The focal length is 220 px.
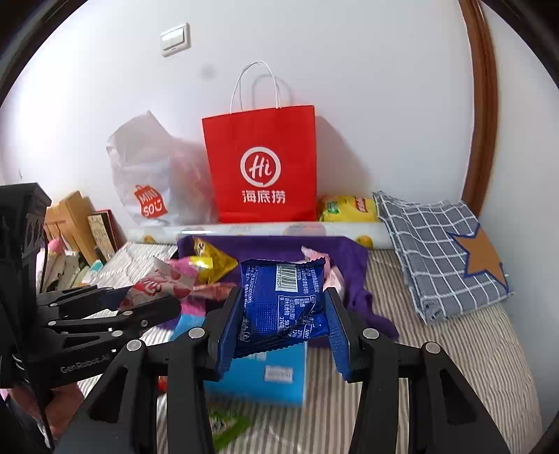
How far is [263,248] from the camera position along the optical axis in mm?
416

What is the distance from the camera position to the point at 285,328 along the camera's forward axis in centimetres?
9.8

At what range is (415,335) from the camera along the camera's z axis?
0.784 ft

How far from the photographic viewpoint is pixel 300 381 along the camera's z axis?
0.539 feet

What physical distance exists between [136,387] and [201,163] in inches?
22.26

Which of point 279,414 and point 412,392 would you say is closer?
point 412,392

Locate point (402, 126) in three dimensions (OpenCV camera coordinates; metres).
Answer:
(0.284, -0.267, 0.410)

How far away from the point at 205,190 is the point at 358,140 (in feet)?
1.280

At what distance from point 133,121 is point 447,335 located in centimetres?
68.9

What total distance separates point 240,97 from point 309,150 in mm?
227

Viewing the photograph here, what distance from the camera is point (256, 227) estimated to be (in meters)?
0.431

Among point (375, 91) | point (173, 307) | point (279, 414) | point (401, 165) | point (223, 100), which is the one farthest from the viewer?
point (401, 165)

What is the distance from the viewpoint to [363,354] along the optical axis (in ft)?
0.221

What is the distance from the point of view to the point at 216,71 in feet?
1.253

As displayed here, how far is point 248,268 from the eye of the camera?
0.398 ft

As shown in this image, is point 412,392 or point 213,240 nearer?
point 412,392

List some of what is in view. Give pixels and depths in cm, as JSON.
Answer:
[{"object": "checked cloth", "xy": [440, 251], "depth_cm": 33.5}, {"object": "blue snack packet", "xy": [283, 297], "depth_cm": 10.8}]

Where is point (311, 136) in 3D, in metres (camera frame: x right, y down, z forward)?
(0.049, -0.184, 0.356)
